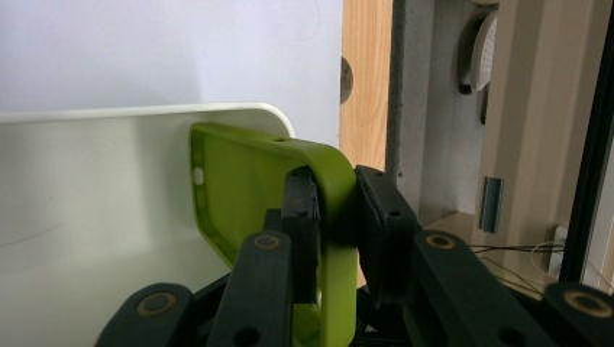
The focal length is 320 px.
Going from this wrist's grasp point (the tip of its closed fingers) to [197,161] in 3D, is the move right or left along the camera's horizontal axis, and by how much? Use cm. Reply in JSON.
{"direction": "left", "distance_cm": 8.1}

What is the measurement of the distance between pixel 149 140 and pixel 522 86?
122.7 cm

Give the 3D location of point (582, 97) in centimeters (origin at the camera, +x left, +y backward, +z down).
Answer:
(-83.3, -93.7, -23.0)

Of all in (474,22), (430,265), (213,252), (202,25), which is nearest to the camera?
(430,265)

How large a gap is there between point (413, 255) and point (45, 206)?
192 mm

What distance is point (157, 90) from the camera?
194mm

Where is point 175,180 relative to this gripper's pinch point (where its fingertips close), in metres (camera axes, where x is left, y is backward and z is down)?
(0.096, -0.098, -0.004)

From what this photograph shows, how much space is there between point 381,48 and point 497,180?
102.6 centimetres

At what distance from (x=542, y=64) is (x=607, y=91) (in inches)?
16.13

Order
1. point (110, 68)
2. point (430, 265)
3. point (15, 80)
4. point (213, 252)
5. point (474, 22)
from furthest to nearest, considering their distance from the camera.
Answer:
point (474, 22), point (213, 252), point (110, 68), point (15, 80), point (430, 265)

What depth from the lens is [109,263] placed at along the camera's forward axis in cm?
19.2

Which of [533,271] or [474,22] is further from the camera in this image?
[474,22]

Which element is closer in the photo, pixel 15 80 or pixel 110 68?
pixel 15 80

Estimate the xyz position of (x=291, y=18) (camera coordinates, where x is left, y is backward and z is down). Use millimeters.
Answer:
(11, -246, -123)

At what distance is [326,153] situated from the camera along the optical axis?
9.5 centimetres

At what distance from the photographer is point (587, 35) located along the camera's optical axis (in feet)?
2.999

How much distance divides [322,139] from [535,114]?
1070mm

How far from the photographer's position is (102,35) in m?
0.173

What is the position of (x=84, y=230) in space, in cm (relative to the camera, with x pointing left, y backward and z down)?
(12.9, -18.2, 3.3)

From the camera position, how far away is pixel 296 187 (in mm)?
91

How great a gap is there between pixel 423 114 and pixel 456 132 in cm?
34.1

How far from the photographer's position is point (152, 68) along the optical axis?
0.626ft

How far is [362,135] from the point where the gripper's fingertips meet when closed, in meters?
0.248

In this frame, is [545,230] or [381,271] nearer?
[381,271]

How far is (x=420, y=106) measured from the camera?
4.680 ft

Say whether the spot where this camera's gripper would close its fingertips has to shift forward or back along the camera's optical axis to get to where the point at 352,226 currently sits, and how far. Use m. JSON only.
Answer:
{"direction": "back", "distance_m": 0.019}

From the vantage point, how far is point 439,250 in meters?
0.068
